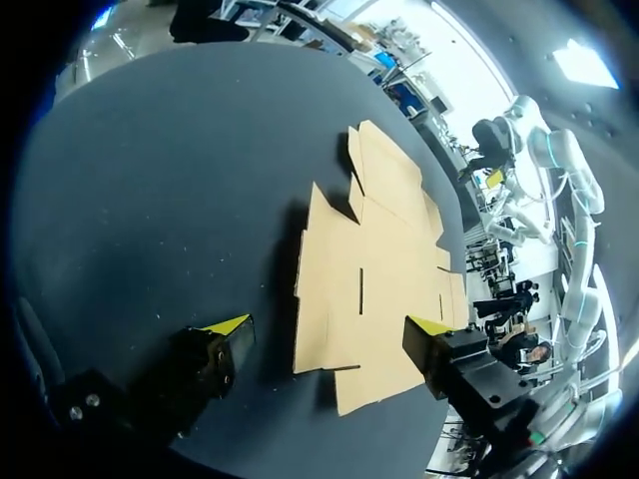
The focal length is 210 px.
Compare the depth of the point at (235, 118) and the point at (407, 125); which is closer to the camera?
Pretty sure it's the point at (235, 118).
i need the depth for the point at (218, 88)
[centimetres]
15.6 cm.
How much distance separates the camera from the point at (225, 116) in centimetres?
I'd say 15.4 cm.
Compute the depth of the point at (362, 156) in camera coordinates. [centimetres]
I'd say 27.8 cm.
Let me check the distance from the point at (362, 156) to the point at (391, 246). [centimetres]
Looks like 13.6 cm.
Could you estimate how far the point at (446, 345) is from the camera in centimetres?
Close to 6.4 cm.
